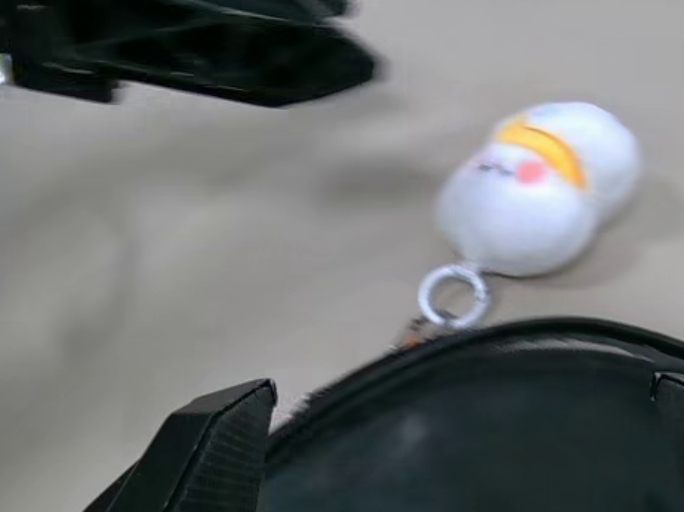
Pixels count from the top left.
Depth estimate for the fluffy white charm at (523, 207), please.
177 millimeters
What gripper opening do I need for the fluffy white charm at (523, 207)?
46 millimeters
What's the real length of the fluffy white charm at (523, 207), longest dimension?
89 millimeters
